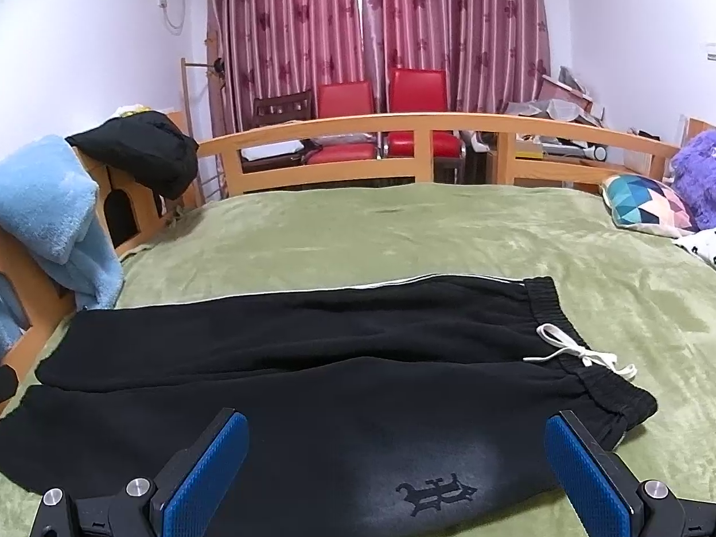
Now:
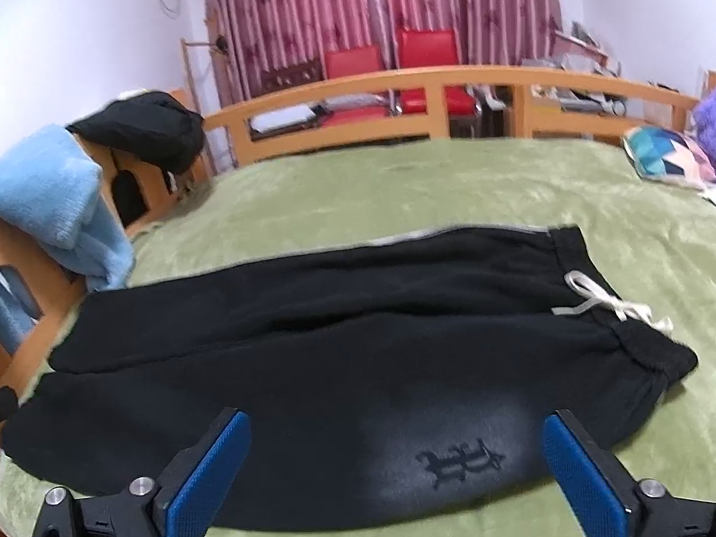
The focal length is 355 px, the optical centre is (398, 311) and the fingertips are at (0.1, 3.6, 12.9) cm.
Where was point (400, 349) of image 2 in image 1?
[381, 390]
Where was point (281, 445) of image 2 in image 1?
[269, 473]
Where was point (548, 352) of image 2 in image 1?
[515, 397]
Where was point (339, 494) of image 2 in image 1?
[323, 520]
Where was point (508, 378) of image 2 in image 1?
[479, 420]
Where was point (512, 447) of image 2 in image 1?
[483, 481]
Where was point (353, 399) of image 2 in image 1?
[337, 434]
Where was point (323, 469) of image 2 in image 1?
[309, 496]
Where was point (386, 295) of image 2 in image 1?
[370, 338]
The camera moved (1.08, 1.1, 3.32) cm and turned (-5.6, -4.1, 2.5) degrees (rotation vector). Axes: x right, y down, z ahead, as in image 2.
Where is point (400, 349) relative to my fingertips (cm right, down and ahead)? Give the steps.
In image 1: (381, 390)
Lens distortion: small
With the camera's turn undone = (381, 390) rotated by (5.6, 4.1, -2.5) degrees = (409, 354)
Shift in x = 409 - 400 = 9 px, too small to triangulate
Estimated depth ~ 35.2 cm
Right of the camera = (x - centre x) * depth / focal length = (400 - 398) * 35.2 / 355 = 0.2 cm
Down from the camera = (y - centre y) * depth / focal length = (349 - 311) * 35.2 / 355 = 3.8 cm
Offset = (right, down, depth) - fingertips = (0.2, 3.8, 35.2) - (0.1, 3.6, 12.9) = (0.1, 0.2, 22.3) cm
Between the fingers? no
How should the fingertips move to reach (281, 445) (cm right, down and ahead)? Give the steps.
In image 1: (269, 473)
Lens distortion: too large to triangulate
Estimated depth ~ 30.1 cm
Right of the camera ~ -10.9 cm
Down from the camera ~ 12.5 cm
Offset = (right, down, depth) - fingertips = (-10.9, 12.5, 30.1) - (0.1, 3.6, 12.9) = (-11.0, 8.9, 17.2) cm
Between the fingers? no
